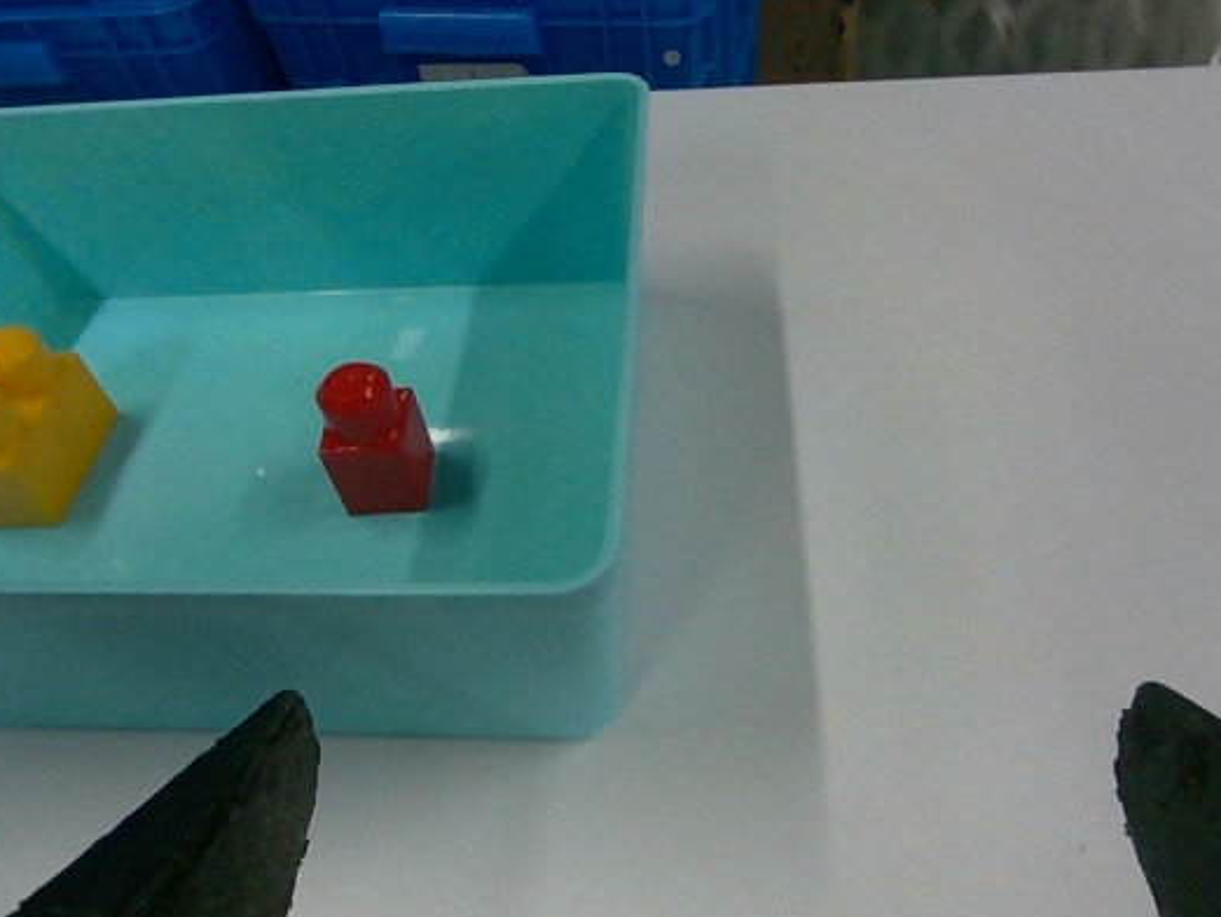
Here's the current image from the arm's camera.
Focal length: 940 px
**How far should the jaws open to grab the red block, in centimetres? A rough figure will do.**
4

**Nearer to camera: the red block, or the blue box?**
blue box

